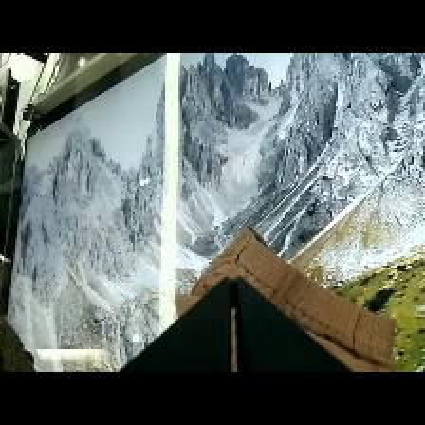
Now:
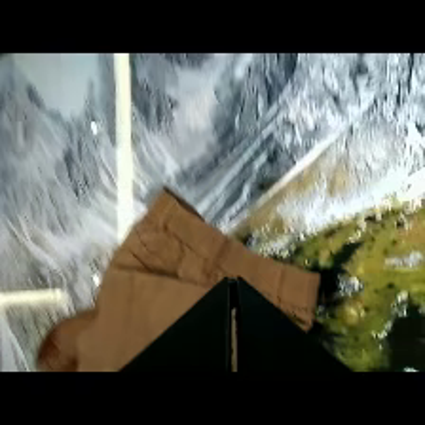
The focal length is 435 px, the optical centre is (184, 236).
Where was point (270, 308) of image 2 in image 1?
on the gripper
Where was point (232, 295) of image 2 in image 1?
on the gripper
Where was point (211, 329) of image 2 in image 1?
on the gripper
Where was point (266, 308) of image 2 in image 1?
on the gripper
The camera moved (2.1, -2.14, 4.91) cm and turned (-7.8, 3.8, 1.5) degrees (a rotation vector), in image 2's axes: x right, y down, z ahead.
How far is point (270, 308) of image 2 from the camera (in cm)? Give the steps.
Match in image 1: it moves with the camera, so can't triangulate
Depth by eye ≈ 13.3 cm
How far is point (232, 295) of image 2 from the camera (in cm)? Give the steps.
Match in image 1: it moves with the camera, so can't triangulate
Depth by eye ≈ 14.7 cm
